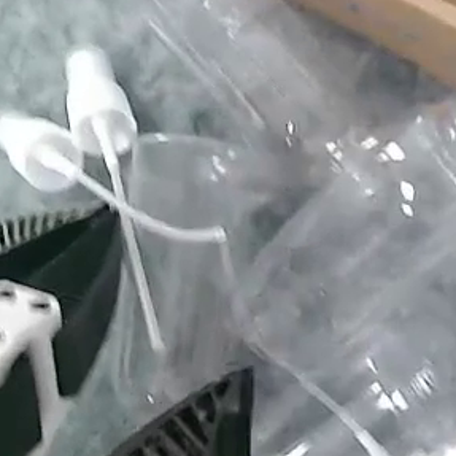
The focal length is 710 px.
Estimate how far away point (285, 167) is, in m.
0.26
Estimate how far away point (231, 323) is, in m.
0.26
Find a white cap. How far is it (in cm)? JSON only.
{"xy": [97, 100], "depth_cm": 28.2}
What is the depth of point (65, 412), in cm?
19.9
